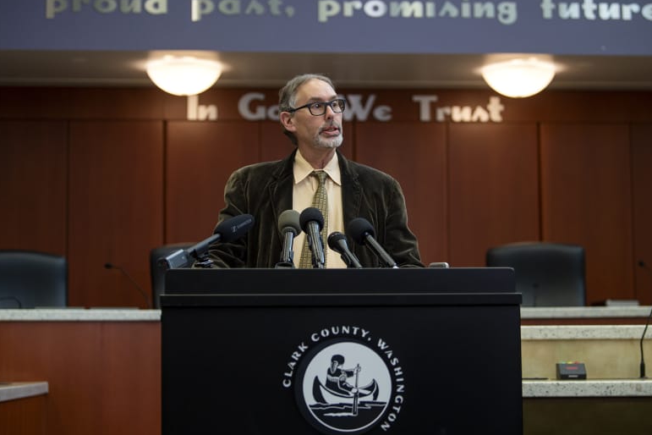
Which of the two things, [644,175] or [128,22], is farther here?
[644,175]

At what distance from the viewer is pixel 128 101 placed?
7751 millimetres

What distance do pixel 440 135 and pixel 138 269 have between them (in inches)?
103

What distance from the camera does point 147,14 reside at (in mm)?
6351

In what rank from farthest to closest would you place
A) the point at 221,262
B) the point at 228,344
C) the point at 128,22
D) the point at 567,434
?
1. the point at 128,22
2. the point at 567,434
3. the point at 221,262
4. the point at 228,344

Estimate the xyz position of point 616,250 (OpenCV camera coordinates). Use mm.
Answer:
(2340, 269, 7818)

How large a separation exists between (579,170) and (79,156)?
3988mm

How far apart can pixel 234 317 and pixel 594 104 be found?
21.9 ft

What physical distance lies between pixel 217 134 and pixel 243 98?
0.35 metres

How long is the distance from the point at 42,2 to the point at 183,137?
5.77ft

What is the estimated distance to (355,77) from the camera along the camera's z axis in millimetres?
7345

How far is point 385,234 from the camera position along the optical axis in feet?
8.83

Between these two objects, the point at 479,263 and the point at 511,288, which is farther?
the point at 479,263

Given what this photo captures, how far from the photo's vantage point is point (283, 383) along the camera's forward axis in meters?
1.73

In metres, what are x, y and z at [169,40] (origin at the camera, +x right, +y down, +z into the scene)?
(-1.01, -1.15, 6.35)

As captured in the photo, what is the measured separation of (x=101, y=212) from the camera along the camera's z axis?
7.65 meters

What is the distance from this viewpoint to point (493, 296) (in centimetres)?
177

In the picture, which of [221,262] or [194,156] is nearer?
[221,262]

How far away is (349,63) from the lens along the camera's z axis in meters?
6.76

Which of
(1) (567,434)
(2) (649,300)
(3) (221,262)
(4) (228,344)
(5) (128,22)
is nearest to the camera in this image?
(4) (228,344)

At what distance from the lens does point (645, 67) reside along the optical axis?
697cm

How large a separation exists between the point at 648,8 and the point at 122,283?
14.1 feet

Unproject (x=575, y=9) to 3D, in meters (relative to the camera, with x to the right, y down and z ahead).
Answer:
(1.65, -1.37, 6.43)
